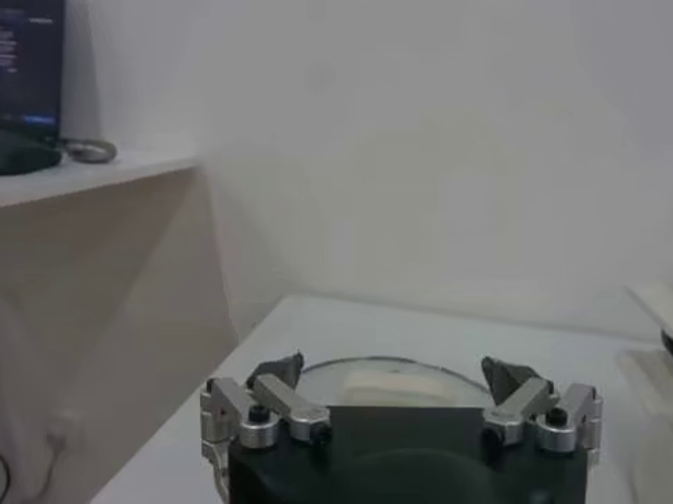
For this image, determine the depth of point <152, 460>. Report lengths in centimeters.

40.6 cm

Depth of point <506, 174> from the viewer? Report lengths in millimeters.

616 mm

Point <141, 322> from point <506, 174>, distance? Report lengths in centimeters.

68.6 cm

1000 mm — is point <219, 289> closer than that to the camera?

yes

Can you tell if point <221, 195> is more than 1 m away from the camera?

no

